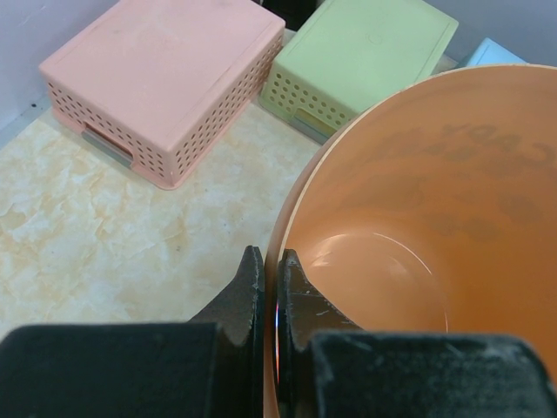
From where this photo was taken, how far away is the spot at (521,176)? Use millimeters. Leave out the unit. 207
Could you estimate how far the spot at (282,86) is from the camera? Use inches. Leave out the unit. 20.8
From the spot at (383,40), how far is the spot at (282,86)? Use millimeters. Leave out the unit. 168
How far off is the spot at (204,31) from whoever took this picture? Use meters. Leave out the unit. 0.496
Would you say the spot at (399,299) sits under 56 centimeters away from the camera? Yes.
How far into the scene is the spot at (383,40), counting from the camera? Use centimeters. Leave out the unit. 55.0
